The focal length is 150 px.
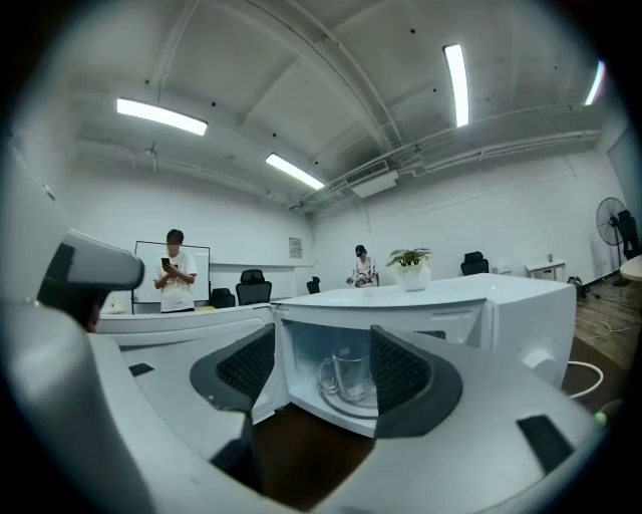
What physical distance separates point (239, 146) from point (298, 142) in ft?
3.43

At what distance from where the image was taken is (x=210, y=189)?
2506 millimetres

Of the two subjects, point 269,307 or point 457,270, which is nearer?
point 269,307

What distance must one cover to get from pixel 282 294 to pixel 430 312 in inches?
142.75

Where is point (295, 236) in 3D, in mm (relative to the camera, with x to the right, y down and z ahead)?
(-721, -492, 4090)

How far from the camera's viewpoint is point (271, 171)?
2.85 metres

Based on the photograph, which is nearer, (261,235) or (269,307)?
(269,307)

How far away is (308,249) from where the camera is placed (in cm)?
438.1

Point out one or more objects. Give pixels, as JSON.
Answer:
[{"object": "turntable", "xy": [347, 410]}, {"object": "cup", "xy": [349, 375]}]

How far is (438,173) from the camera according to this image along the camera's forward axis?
2462 millimetres

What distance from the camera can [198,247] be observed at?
6.918ft

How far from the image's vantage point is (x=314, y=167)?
3.04 m

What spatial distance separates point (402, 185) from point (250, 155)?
10.442 feet

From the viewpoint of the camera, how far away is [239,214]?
295.9 cm

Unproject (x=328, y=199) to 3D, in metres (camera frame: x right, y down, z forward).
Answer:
(0.191, -1.572, 4.178)

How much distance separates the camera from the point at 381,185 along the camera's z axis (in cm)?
292.6

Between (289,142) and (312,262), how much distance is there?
3091 millimetres

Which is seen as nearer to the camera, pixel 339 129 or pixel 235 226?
pixel 339 129
